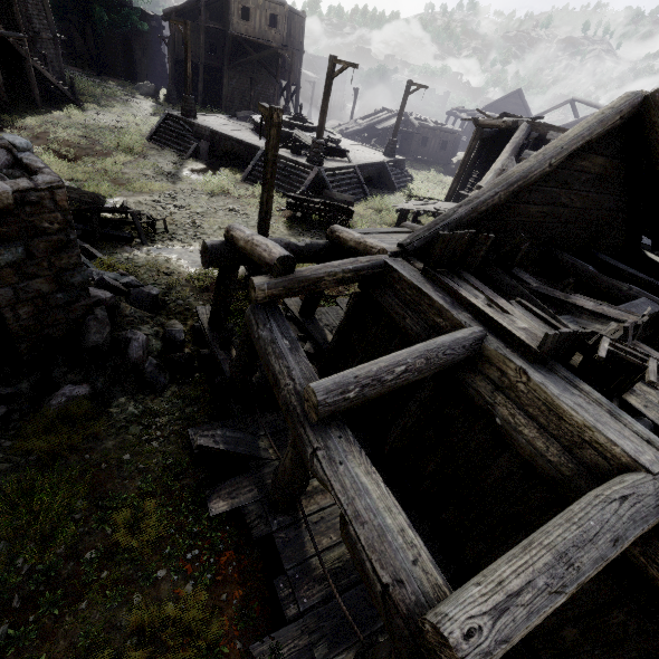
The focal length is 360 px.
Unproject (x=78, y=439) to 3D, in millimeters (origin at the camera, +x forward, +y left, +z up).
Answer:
(5517, 3933, -1721)

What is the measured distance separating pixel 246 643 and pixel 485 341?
4.62 m

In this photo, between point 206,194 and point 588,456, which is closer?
point 588,456

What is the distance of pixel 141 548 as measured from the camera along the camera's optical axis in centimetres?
451

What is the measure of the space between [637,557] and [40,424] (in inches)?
299

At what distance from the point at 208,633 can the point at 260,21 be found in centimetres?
4080

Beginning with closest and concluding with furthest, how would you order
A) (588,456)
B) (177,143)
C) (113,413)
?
(588,456)
(113,413)
(177,143)

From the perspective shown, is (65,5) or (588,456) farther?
(65,5)

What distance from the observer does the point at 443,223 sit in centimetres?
633

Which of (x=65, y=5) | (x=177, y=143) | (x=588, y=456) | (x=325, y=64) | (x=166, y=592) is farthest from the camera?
(x=325, y=64)

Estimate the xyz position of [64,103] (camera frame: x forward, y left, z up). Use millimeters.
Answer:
(25674, 19210, 16362)

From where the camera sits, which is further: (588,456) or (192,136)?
(192,136)

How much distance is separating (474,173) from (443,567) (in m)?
23.9

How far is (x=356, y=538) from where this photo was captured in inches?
126

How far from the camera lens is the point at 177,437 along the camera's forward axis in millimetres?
6181

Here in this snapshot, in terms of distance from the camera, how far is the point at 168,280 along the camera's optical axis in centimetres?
1029

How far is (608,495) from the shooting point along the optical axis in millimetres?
3027

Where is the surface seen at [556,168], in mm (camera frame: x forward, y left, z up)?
(7037, -4400, 3132)

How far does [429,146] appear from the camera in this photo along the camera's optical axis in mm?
37194

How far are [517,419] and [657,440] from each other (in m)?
1.21

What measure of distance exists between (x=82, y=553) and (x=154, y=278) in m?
7.55

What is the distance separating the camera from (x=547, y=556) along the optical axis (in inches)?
105

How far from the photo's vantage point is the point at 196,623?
13.2 ft
